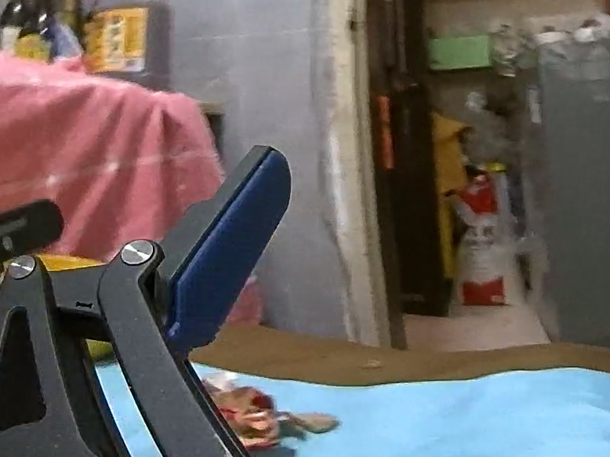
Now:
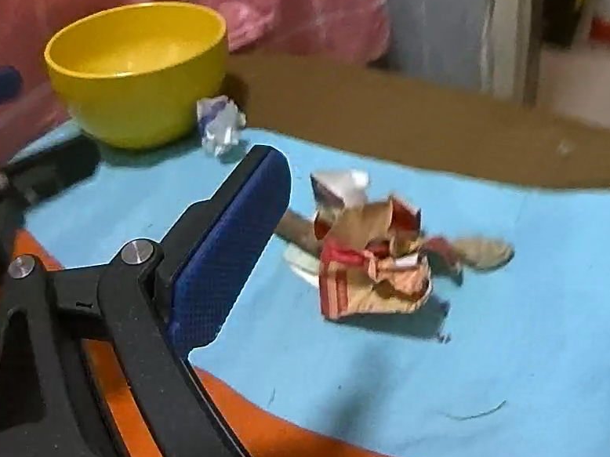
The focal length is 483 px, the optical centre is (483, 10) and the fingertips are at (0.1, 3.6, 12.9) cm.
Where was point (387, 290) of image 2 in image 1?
[249, 431]
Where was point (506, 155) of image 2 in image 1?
[332, 370]
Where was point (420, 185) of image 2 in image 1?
[272, 384]
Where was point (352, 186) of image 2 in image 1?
[225, 381]
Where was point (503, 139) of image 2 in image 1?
[331, 362]
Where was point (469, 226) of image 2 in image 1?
[308, 408]
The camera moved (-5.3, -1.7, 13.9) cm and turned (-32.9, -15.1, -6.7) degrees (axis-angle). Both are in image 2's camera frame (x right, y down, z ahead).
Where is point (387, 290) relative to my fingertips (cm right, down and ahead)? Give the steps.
Match in image 1: (249, 431)
Lens distortion: too large to triangulate
Depth ≈ 15.5 cm
Right of the camera ≈ -3.6 cm
Down from the camera ≈ 10.4 cm
From the fingertips = (right, down, depth) − fingertips = (-3.6, 10.4, 15.5) − (0.1, 3.6, 12.9) = (-3.7, 6.8, 2.6) cm
Is that point where the fingertips would close? no
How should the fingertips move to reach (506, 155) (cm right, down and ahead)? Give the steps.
Match in image 1: (332, 370)
Lens distortion: too large to triangulate
Depth ≈ 25.1 cm
Right of the camera ≈ 1.2 cm
Down from the camera ≈ 7.8 cm
From the fingertips = (right, down, depth) − fingertips = (1.2, 7.8, 25.1) − (0.1, 3.6, 12.9) = (1.1, 4.2, 12.2) cm
Is that point where the fingertips would close? no
